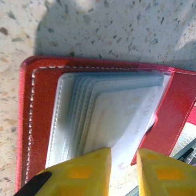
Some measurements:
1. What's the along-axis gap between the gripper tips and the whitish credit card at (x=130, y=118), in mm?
11 mm
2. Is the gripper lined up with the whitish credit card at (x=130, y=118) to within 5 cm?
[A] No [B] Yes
B
